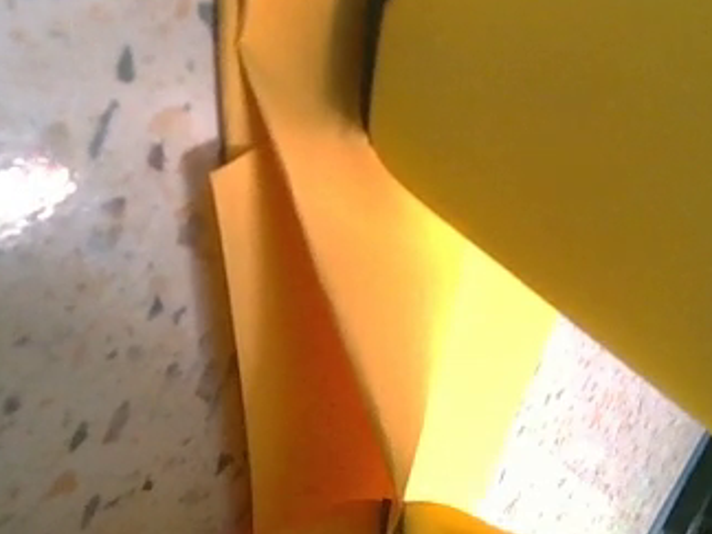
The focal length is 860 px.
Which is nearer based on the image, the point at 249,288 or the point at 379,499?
the point at 249,288

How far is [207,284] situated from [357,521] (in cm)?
3.2

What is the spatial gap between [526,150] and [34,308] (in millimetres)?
33

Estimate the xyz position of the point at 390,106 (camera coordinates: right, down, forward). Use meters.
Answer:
(0.003, -0.012, 0.065)

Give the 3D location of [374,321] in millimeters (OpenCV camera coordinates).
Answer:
(2, 5, 81)

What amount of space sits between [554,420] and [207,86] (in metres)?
0.121

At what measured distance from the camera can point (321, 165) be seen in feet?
0.223

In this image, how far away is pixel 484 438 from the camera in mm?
129

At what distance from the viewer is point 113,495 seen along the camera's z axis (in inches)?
2.58

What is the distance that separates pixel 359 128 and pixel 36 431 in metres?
0.033

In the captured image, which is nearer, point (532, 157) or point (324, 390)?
point (532, 157)

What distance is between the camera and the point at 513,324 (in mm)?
120

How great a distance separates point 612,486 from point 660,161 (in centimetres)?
20.2

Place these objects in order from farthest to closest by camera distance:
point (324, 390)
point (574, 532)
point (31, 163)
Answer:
point (574, 532) > point (324, 390) > point (31, 163)

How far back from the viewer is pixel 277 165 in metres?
0.065

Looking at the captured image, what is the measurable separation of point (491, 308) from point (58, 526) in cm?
6.3

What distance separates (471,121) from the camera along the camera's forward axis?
0.198 feet

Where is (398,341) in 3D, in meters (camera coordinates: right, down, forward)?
(0.004, 0.008, 0.087)

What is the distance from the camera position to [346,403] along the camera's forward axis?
0.277 feet

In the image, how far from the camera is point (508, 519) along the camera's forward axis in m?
0.159

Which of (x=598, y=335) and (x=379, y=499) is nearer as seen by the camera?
(x=598, y=335)

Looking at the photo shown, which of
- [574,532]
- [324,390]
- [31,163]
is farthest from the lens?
[574,532]

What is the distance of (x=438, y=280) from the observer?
0.091 m
